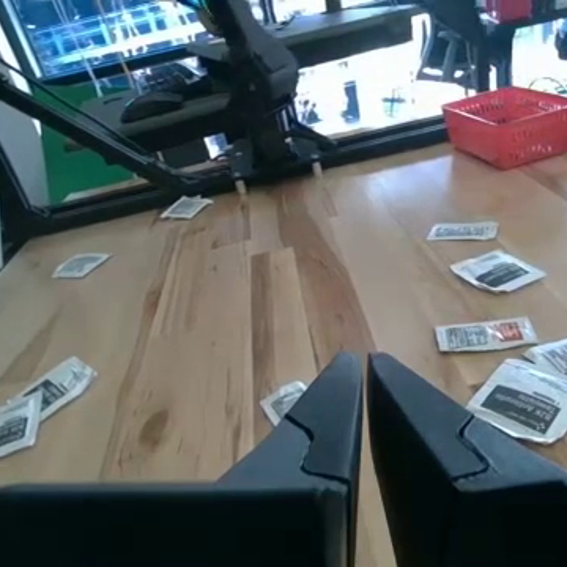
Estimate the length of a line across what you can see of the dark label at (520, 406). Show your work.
Real span ≈ 3.4 cm
Edge pixels: (491, 393), (551, 421)
Span in the image = √((551 − 491)² + (421 − 393)²) = 66 px
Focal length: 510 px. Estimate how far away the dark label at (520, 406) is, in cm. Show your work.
Distance = focal length × real span ÷ span in the image = 510 × 3.4 ÷ 66 = 26.3 cm
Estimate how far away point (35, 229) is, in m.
0.696
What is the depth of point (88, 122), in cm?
70.3
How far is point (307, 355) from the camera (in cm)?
36.1
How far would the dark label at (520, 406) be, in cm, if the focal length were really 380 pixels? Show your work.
Distance = focal length × real span ÷ span in the image = 380 × 3.4 ÷ 66 = 19.6 cm
